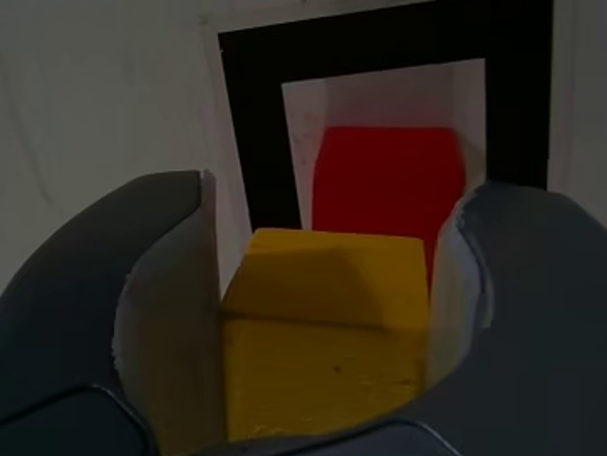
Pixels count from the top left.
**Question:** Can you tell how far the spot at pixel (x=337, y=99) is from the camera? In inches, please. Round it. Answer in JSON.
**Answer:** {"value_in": 8}

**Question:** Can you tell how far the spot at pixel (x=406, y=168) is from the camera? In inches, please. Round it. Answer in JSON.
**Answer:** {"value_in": 8}

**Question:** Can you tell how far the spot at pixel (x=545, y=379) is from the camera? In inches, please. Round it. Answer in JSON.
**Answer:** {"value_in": 3}

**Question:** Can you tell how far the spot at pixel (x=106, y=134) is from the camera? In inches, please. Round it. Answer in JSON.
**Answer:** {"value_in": 9}

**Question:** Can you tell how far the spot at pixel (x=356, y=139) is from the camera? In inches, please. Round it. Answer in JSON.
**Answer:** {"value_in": 8}

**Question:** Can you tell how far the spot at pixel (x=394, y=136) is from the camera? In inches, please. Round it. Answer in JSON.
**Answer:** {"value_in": 8}

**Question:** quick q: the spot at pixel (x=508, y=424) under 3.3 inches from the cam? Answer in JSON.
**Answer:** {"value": true}

